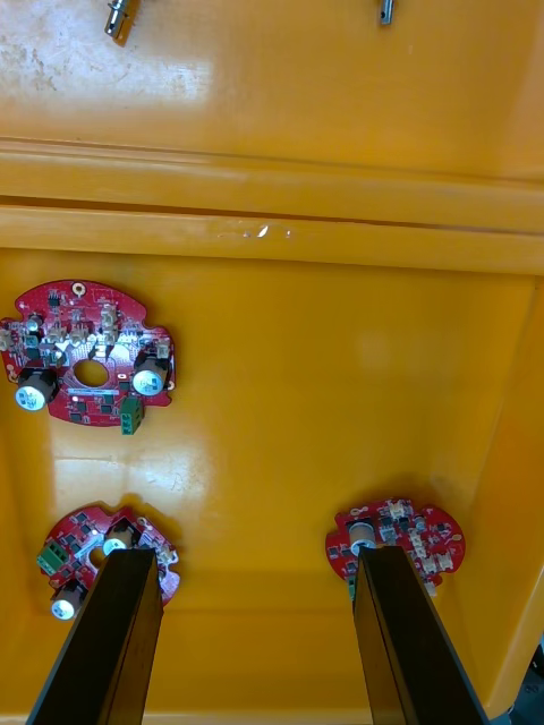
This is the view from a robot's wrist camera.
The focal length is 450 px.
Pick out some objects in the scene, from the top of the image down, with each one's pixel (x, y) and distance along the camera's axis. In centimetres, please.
yellow plastic bin: [333, 219]; 16.3 cm
red circuit board: [59, 326]; 22.6 cm
small metal cylinder: [149, 380]; 22.4 cm
small metal cylinder: [36, 389]; 22.7 cm
red circuit board: [83, 531]; 28.5 cm
small metal cylinder: [360, 534]; 28.1 cm
red circuit board: [435, 544]; 28.9 cm
small metal cylinder: [67, 600]; 28.5 cm

